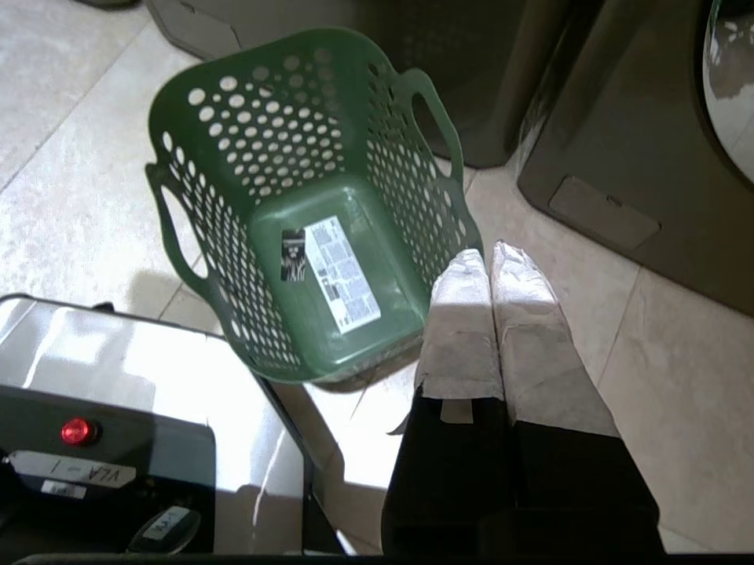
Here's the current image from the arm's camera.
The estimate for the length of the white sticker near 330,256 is 19.8 cm.
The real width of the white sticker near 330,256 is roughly 7.3 cm.
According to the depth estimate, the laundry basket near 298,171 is 83.8 cm from the camera.
